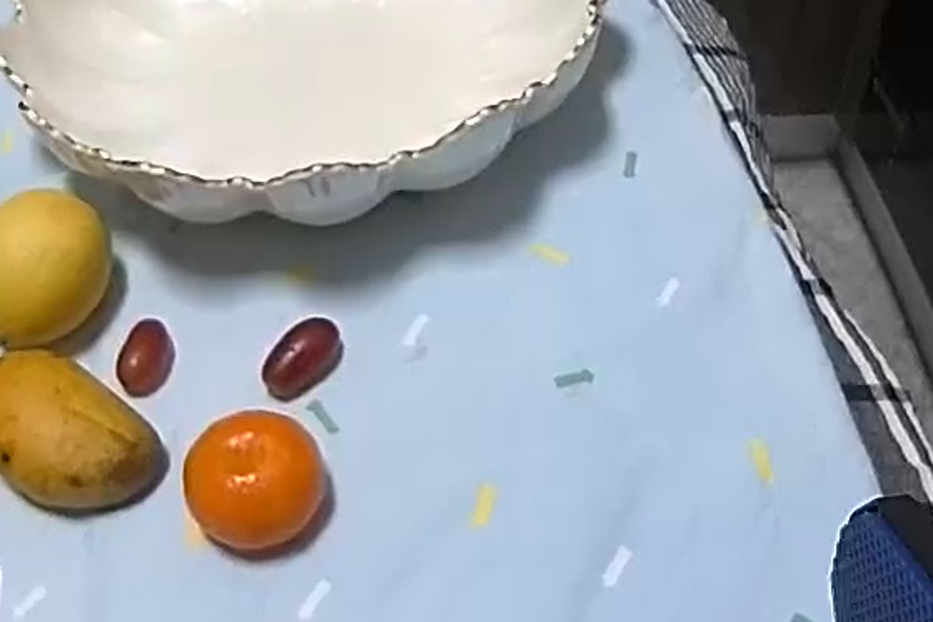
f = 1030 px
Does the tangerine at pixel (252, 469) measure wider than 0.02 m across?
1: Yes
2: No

1: Yes

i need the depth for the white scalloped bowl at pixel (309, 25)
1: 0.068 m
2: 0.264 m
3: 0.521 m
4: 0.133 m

3: 0.521 m

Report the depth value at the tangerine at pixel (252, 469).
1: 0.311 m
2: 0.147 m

1: 0.311 m

